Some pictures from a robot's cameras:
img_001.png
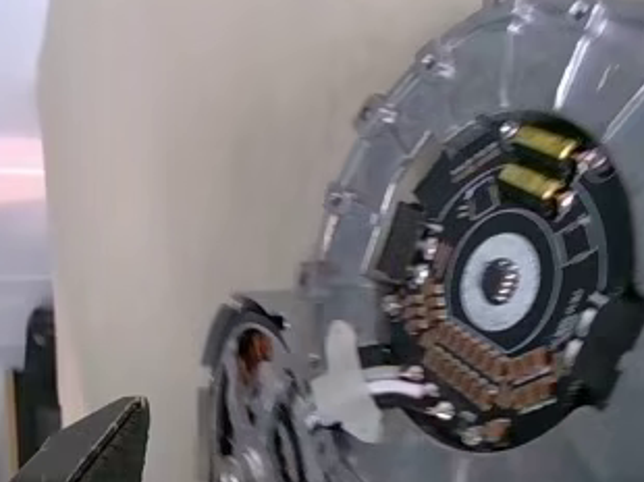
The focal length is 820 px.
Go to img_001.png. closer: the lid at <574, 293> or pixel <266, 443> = The lid at <574, 293>
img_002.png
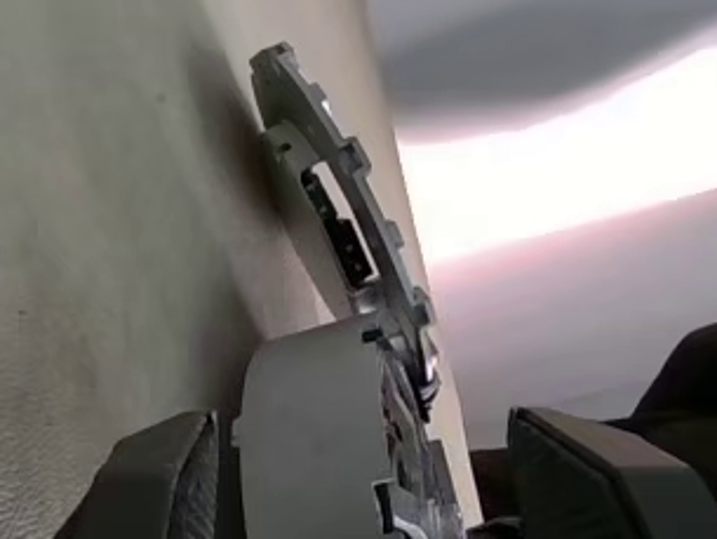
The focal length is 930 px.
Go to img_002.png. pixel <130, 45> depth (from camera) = 19.4 centimeters
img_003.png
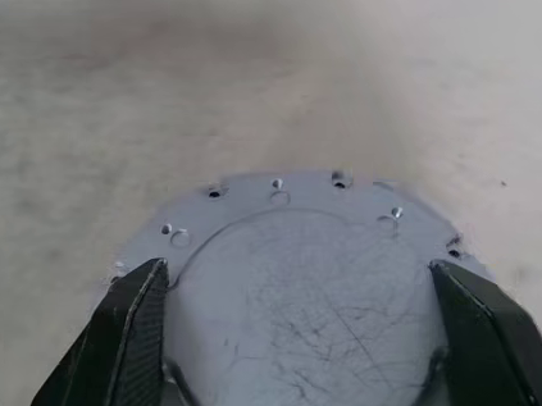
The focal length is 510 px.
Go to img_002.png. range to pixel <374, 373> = 17.7 centimeters
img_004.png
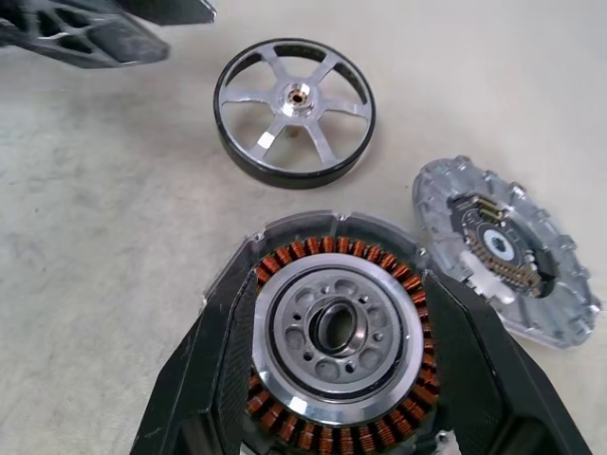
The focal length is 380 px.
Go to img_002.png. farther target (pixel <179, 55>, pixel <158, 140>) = Pixel <179, 55>
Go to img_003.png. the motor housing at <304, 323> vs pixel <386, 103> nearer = The motor housing at <304, 323>
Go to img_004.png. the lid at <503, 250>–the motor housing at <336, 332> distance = 8.3 centimeters
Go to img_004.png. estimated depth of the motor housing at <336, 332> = 12.8 centimeters
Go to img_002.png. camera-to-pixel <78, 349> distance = 13.0 centimeters
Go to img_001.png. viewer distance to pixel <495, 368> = 12.2 centimeters
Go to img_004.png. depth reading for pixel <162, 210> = 18.0 centimeters
